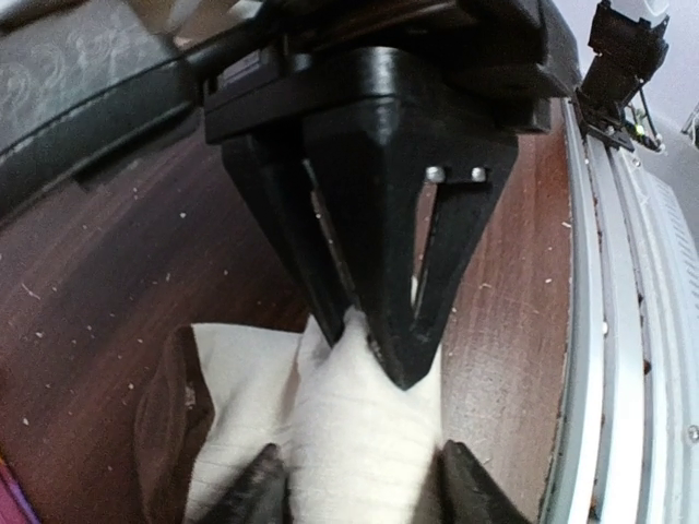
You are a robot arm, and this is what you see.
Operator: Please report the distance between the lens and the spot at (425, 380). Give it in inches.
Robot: 4.1 inches
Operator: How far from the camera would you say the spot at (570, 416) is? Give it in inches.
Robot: 5.2 inches
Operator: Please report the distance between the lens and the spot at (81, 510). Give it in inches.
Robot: 3.3 inches
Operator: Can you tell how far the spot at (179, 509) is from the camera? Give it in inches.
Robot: 3.5 inches
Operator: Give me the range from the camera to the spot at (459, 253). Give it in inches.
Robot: 3.8 inches
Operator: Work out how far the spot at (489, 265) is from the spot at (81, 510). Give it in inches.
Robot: 8.1 inches
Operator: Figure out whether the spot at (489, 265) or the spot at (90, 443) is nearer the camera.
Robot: the spot at (90, 443)
